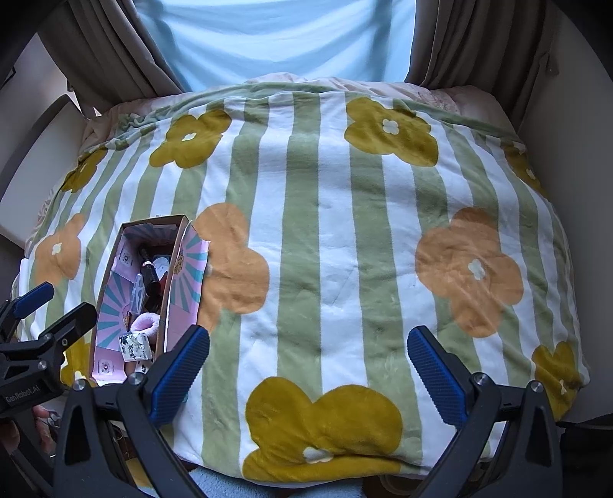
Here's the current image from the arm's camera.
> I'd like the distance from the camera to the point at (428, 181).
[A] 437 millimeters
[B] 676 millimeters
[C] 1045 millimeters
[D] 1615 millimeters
[A]
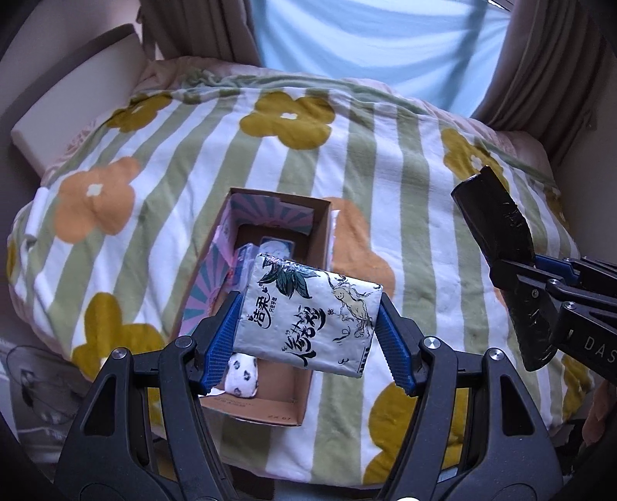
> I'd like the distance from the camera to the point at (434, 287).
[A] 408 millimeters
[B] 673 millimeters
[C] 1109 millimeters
[A]
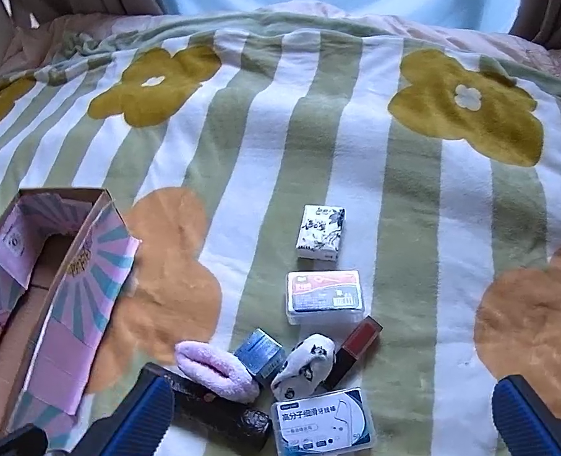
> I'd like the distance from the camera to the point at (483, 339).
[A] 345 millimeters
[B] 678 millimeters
[A]
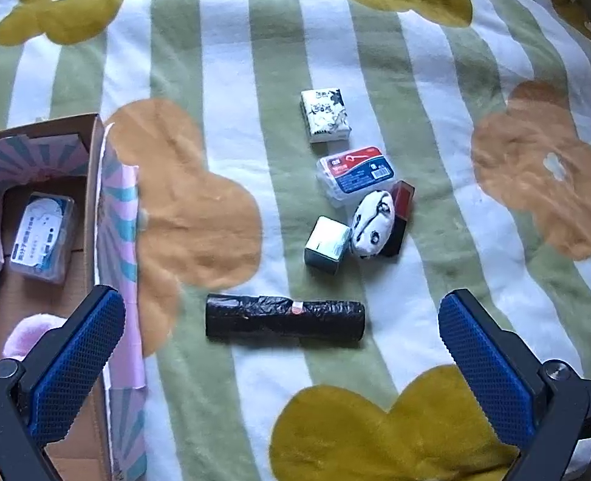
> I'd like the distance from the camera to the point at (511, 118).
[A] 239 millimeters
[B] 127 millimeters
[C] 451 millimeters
[C]
